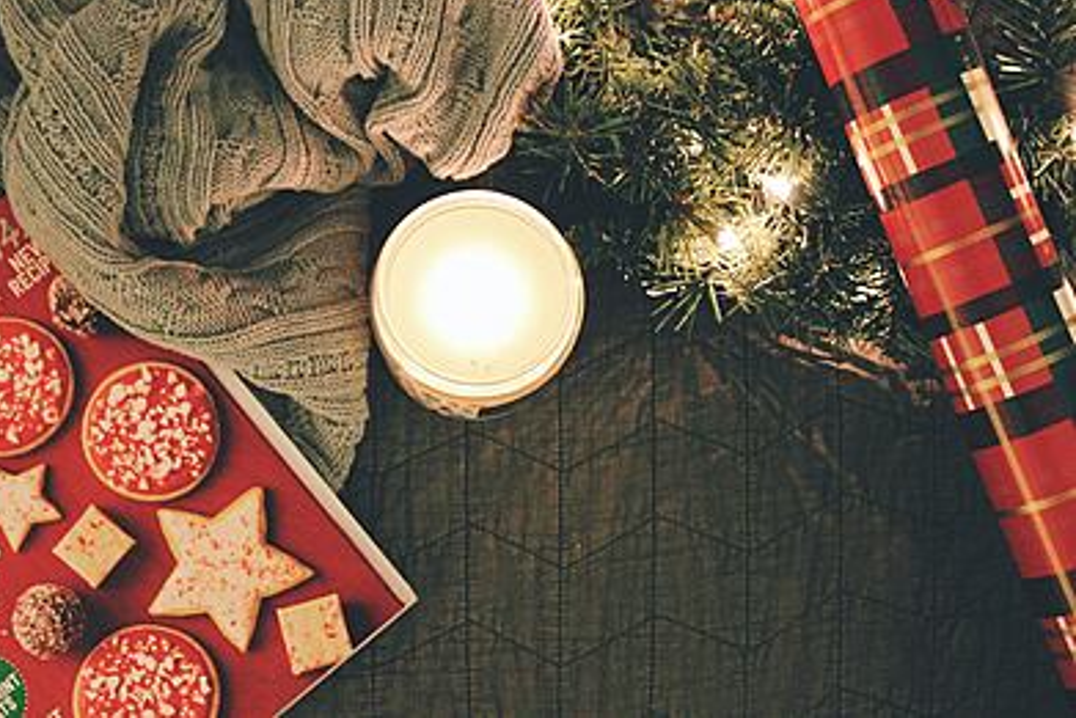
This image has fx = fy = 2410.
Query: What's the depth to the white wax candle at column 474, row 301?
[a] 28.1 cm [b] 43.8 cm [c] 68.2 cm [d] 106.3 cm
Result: d
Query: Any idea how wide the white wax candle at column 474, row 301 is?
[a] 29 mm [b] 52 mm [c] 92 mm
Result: c
